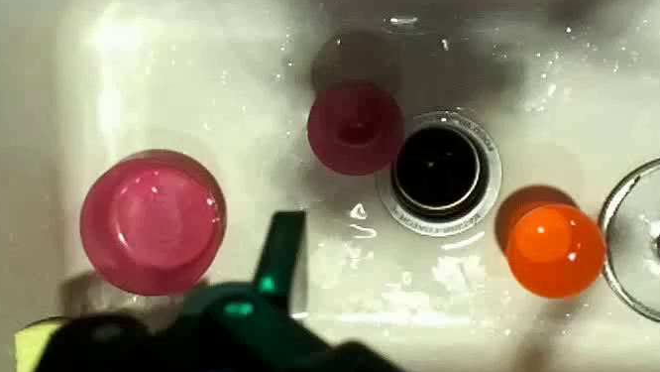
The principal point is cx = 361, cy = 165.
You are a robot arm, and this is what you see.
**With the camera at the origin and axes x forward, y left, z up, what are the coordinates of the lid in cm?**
(64.0, -24.3, -6.8)

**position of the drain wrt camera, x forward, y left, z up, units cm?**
(65.7, -6.8, -0.4)

